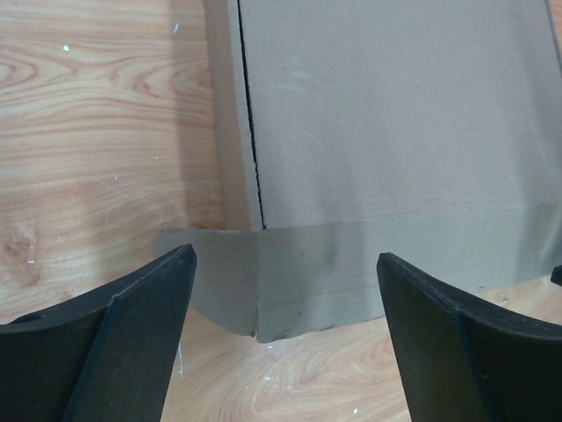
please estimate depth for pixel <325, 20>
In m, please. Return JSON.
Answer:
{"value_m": 0.182}
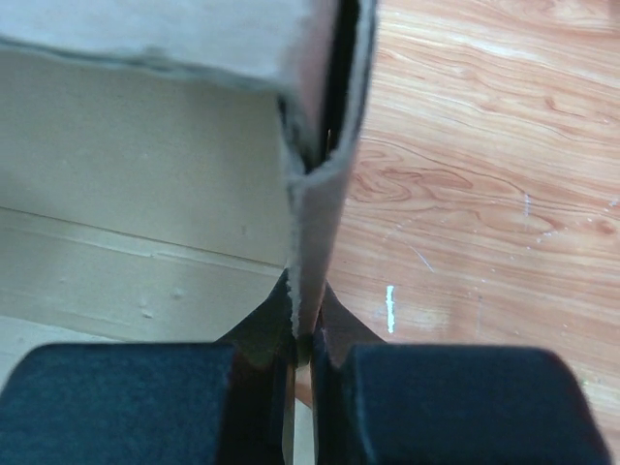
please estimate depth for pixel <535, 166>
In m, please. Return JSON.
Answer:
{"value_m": 0.227}
